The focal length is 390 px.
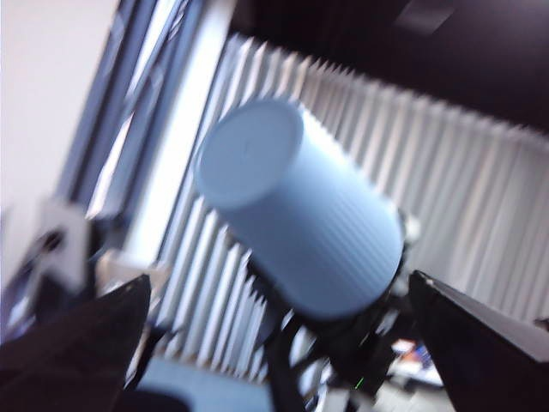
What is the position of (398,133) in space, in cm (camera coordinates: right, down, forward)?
(106.5, -66.4, 353.8)

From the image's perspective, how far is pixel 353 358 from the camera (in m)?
0.419

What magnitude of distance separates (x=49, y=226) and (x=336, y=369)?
112.1cm

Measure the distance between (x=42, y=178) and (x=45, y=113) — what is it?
8.75 inches

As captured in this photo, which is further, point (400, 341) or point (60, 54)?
point (60, 54)

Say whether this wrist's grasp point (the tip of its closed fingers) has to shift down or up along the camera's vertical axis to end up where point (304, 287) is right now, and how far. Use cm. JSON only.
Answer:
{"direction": "down", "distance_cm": 3.1}

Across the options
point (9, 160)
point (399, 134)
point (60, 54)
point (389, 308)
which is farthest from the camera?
point (399, 134)

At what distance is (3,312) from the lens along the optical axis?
1.320 m

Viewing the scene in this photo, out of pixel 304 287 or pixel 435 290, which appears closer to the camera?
pixel 435 290

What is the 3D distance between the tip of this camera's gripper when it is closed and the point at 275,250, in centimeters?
12.3

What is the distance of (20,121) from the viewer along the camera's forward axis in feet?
3.859

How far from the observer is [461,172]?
140.71 inches

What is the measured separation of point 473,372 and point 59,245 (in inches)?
51.44

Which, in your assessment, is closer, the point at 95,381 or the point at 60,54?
the point at 95,381

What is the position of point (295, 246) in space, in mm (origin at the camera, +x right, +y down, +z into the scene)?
(9, 26, 251)

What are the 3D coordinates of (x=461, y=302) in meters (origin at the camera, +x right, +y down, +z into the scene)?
(0.048, 0.026, 0.105)

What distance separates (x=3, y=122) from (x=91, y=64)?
443mm

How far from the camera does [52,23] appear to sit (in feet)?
4.010

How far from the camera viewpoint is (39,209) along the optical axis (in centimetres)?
129.7

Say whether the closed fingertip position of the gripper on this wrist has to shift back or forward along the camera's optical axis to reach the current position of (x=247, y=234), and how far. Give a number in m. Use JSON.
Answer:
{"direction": "forward", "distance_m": 0.117}

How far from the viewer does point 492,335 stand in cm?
9.0

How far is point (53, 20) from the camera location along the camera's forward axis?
1224 millimetres

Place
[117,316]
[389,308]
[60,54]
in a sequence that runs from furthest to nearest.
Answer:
[60,54], [389,308], [117,316]

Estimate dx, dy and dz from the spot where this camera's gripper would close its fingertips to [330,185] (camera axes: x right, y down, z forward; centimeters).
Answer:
(3.1, -4.0, 11.1)

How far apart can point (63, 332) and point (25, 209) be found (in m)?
1.437

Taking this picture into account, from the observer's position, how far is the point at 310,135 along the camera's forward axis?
23.9 centimetres
